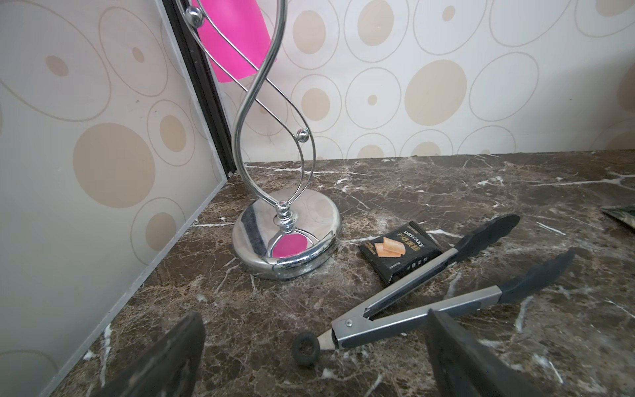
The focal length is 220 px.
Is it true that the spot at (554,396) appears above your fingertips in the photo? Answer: No
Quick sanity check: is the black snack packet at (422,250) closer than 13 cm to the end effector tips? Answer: No
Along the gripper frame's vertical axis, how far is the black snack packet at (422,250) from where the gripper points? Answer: 6.4 cm down
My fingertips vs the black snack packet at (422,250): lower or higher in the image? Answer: Lower
